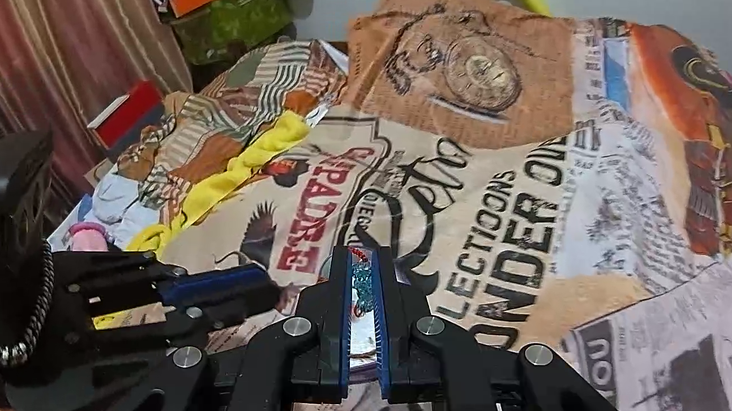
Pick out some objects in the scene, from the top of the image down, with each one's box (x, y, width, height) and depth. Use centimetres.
patterned blanket: [117, 41, 229, 183], 81.6 cm
red box: [88, 80, 74, 68], 98.2 cm
yellow fabric strap: [126, 110, 184, 146], 57.2 cm

